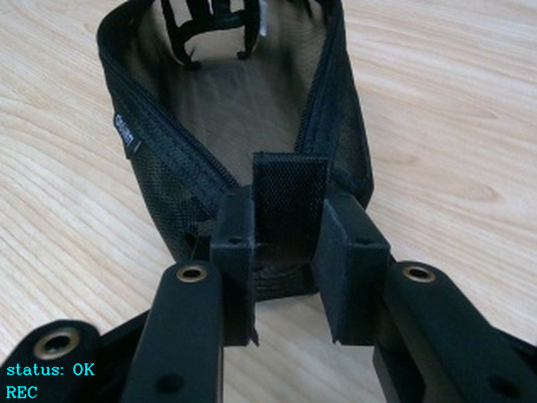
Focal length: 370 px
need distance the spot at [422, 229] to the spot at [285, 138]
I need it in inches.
3.6
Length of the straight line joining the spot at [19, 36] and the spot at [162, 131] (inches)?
11.8
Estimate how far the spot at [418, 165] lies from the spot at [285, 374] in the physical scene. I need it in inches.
5.2
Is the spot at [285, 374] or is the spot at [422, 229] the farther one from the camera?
spot at [422, 229]
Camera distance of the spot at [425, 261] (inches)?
6.6
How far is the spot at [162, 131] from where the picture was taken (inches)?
4.6
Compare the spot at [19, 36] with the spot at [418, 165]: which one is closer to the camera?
spot at [418, 165]
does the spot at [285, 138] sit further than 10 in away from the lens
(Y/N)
N
